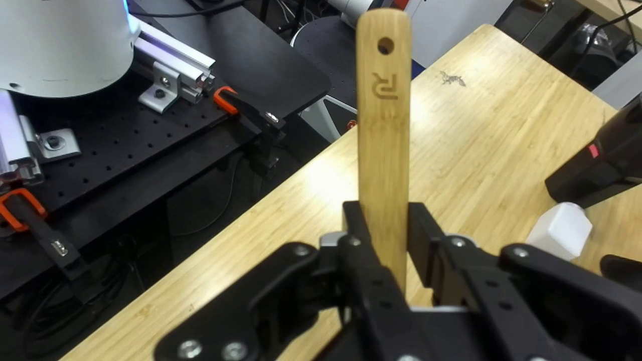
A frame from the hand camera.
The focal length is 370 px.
Query: How far does the camera sit from the slotted pale-wood spatula @ (383, 150), in millimetres? Roughly is fine. Answer in a sentence.
Result: The slotted pale-wood spatula @ (383, 150) lies at roughly 156 millimeters from the camera.
Query: How far is it from the point at (219, 144) over to the slotted pale-wood spatula @ (383, 150), in millimetres? Roughly is fine. Answer in a sentence.
Result: As the crow flies, the point at (219, 144) to the slotted pale-wood spatula @ (383, 150) is 345 millimeters.
Query: Farther one, the point at (219, 144) or the point at (351, 160)? Answer in a sentence.
Result: Of the point at (219, 144) and the point at (351, 160), the more remote from the camera is the point at (219, 144).
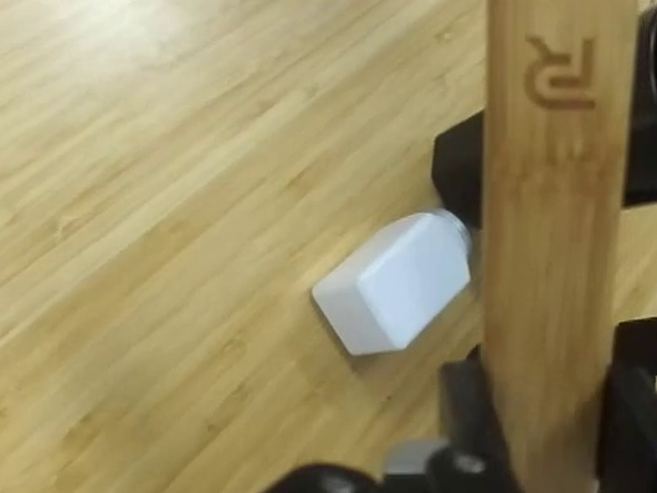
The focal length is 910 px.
Query: How far does the camera sit from the point at (304, 287), in millimetres? Roughly is fine. Answer in a sentence.
Result: The point at (304, 287) lies at roughly 379 millimeters from the camera.
Query: How far is it from the point at (199, 245) over to the wooden cooking stick @ (555, 239), in millimetres? Roughly is fine. Answer in a sentence.
Result: As the crow flies, the point at (199, 245) to the wooden cooking stick @ (555, 239) is 219 millimeters.
Query: Farther one, the wooden cooking stick @ (555, 239) or the point at (405, 242)? Answer in a sentence.
Result: Of the wooden cooking stick @ (555, 239) and the point at (405, 242), the more remote from the camera is the point at (405, 242).
